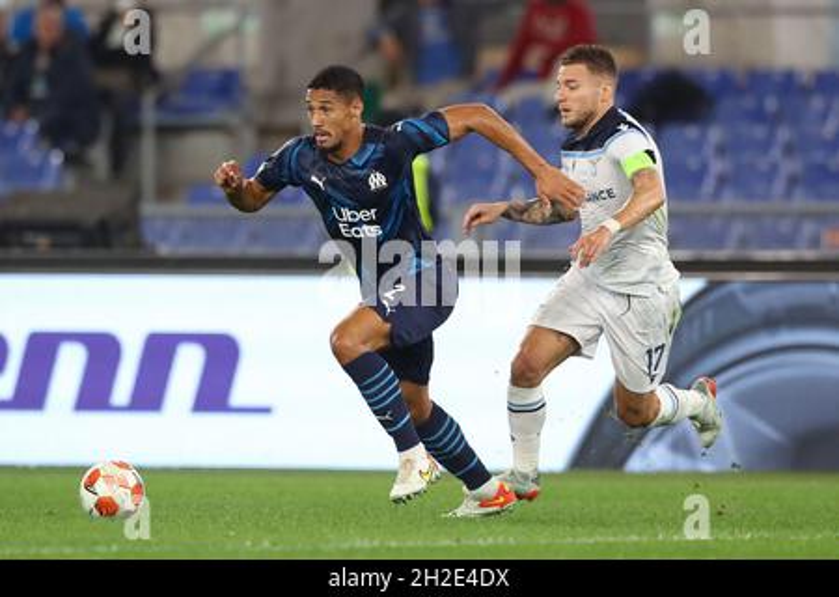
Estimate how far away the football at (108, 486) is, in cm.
931.2
